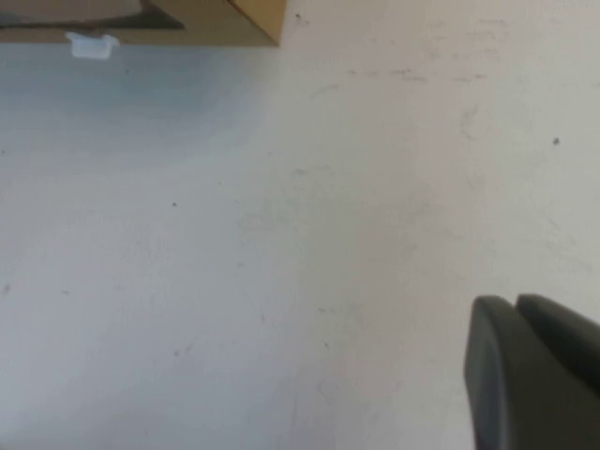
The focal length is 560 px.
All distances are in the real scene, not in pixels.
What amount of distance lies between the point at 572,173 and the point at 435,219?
0.087 metres

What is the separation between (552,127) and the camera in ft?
1.213

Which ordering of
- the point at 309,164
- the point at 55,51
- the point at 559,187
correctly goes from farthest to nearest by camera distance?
the point at 55,51
the point at 309,164
the point at 559,187

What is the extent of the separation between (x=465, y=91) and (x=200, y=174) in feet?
0.723

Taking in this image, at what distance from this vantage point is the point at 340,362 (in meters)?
0.383

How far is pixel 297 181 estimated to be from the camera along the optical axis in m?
0.438

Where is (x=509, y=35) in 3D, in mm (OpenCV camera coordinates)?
(152, -138, 400)

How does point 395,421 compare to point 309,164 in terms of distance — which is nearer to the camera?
point 395,421

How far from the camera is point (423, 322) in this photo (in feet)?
1.209

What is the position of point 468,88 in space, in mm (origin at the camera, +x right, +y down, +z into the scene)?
(124, -101, 401)

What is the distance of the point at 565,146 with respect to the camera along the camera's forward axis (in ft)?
1.190

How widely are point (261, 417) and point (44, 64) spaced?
0.446 meters

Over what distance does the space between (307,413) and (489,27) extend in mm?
300

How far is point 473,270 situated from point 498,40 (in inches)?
6.55

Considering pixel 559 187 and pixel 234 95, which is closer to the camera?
pixel 559 187

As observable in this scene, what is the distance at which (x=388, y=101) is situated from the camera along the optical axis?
0.424 meters

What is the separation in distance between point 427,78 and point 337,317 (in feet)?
0.611

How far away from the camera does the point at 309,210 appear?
426 mm

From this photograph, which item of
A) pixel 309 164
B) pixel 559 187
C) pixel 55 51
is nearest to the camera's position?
pixel 559 187

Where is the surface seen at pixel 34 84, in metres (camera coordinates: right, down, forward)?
(-0.274, -0.156, 0.606)

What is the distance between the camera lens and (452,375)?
35.2 cm

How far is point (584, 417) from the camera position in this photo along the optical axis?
0.076 m
